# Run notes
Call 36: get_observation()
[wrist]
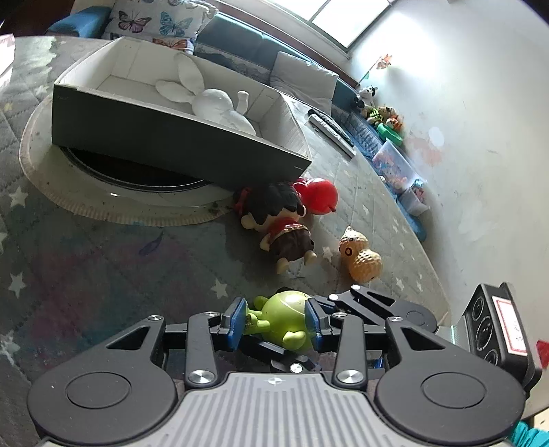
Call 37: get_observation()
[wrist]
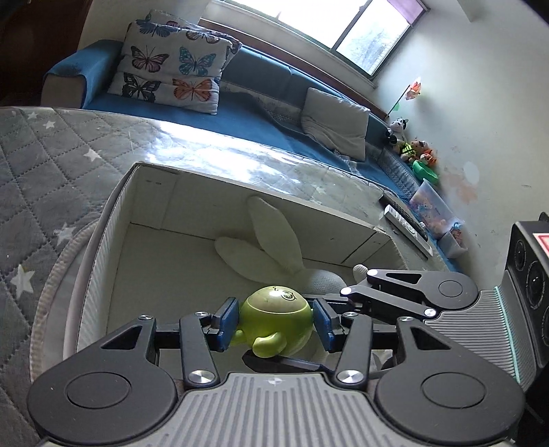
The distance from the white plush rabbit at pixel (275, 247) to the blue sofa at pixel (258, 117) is 144.3 centimetres.
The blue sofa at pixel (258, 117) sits 143.2 centimetres from the camera.
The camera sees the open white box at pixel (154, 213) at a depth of 19.2 centimetres.
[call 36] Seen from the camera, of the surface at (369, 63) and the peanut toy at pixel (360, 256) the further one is the surface at (369, 63).
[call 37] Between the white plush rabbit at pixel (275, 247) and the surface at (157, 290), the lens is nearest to the surface at (157, 290).
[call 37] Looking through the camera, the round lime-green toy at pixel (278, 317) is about 13.4 centimetres away.
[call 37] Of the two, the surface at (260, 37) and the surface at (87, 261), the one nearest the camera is the surface at (87, 261).
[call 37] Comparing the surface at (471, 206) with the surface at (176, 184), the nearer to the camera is the surface at (176, 184).
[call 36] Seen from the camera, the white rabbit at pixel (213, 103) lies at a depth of 27.4 centimetres.
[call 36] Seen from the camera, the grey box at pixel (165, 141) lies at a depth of 20.2 centimetres.
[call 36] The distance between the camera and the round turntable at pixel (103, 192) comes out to 17.7 centimetres.
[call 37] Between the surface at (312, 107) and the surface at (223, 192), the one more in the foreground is the surface at (223, 192).
